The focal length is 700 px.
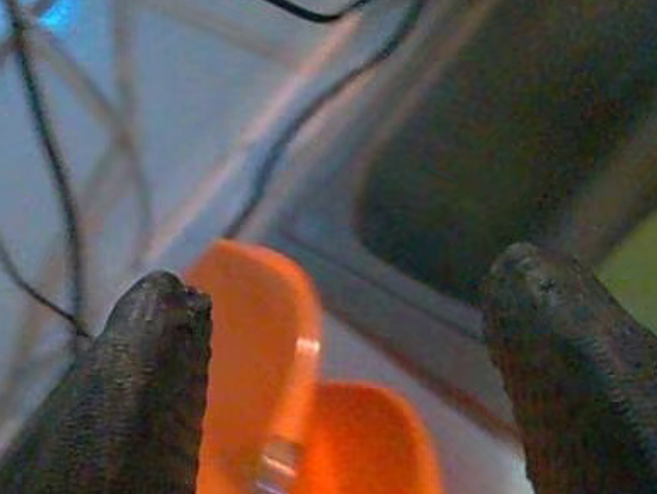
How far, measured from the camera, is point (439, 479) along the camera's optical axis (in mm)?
204

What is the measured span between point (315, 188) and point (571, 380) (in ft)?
1.226

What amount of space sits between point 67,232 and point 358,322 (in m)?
0.213

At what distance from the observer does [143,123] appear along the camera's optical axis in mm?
471

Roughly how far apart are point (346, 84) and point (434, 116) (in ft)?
0.310

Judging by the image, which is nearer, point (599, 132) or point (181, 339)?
point (181, 339)

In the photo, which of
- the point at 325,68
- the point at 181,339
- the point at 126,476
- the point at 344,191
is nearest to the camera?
the point at 126,476

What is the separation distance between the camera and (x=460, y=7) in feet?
1.551

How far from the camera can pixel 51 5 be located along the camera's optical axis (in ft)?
1.404

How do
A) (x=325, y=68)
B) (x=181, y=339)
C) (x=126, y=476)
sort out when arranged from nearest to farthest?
(x=126, y=476), (x=181, y=339), (x=325, y=68)

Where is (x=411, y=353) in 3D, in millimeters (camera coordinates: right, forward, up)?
(30, 255, -40)

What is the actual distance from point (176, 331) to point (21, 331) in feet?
1.391

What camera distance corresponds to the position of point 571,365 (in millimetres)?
75

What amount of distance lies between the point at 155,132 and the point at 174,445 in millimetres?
426

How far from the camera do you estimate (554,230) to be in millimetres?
468

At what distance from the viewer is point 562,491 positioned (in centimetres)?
7.9

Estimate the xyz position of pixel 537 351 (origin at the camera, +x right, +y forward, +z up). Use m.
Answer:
(0.025, 0.085, -0.013)

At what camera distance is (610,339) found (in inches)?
2.95

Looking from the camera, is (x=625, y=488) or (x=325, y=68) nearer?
(x=625, y=488)

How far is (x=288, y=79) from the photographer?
0.510 meters

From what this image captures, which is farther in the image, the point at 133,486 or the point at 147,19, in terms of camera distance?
the point at 147,19

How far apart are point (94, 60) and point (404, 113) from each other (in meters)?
0.205

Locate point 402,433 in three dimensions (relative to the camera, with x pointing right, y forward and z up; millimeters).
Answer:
(21, 198, -54)
